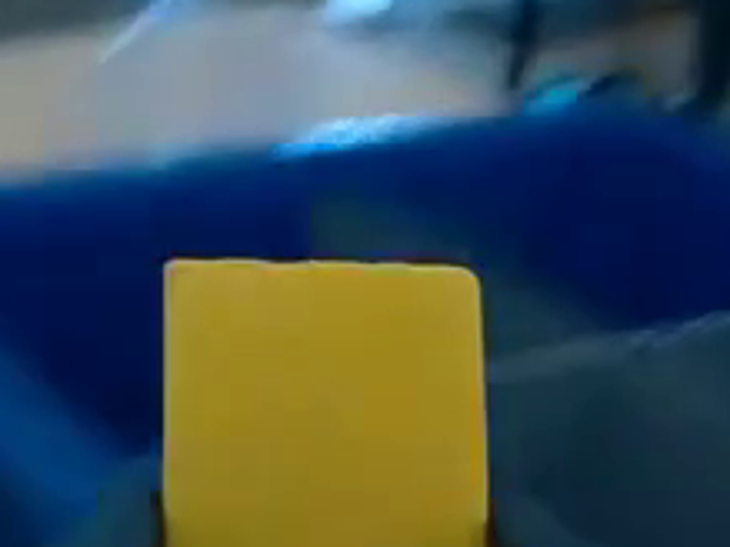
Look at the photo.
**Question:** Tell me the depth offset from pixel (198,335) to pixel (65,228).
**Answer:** ~31.8 centimeters

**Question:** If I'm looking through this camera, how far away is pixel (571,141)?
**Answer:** ~69.2 centimeters

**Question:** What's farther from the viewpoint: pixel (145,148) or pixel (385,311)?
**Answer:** Pixel (145,148)

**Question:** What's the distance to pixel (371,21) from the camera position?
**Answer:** ~180.8 centimeters

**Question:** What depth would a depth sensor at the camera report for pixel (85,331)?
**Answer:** ~44.2 centimeters

